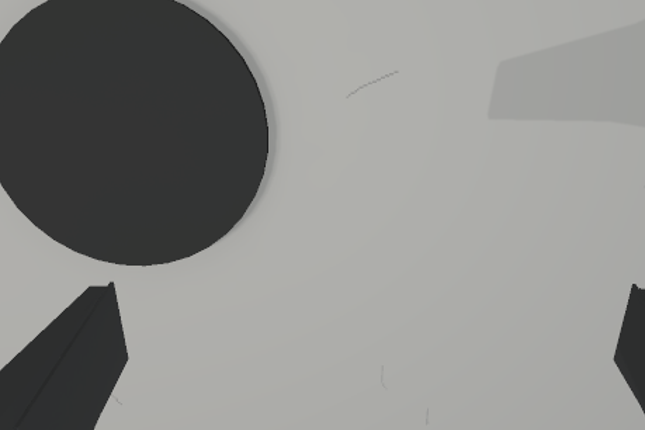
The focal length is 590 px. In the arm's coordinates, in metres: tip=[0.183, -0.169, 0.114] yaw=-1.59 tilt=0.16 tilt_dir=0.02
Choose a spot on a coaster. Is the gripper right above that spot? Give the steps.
Coaster: at (124, 125)
Where the gripper would land: (364, 172)
Offset right in the image ≈ -0.086 m
Offset up in the image ≈ 0.017 m
Image right, in the arm's axes = (cos(yaw), sin(yaw)) = (cos(-1.59), sin(-1.59)) = (-0.019, -1.000)
Image up, in the arm's axes = (-sin(yaw), cos(yaw)) = (1.000, -0.019)
Move = offset right × image right + offset up × image up = -0.086 × (-0.019, -1.000) + 0.017 × (1.000, -0.019) = (0.019, 0.086) m
Target = tip + move = (0.183, -0.169) + (0.019, 0.086) = (0.202, -0.083) m
Length of the move = √(0.019² + 0.086²) = 0.088 m
Lined up (within 0.02 m)? 0.088 ≥ 0.02, so no
